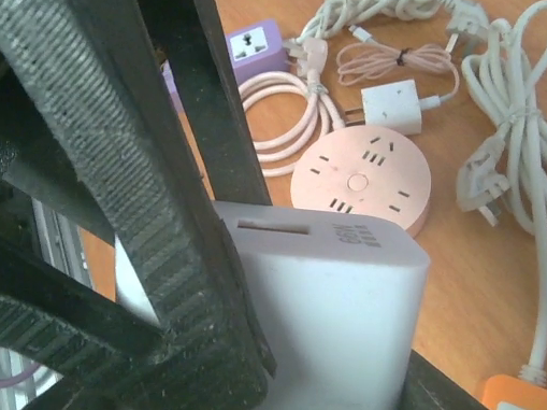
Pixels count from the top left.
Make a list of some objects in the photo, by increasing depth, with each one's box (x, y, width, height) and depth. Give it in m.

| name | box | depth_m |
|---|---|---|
| pink round power strip | [290, 125, 141, 111] | 0.308 |
| white charger adapter | [361, 79, 80, 57] | 0.327 |
| purple power strip | [162, 19, 128, 93] | 0.395 |

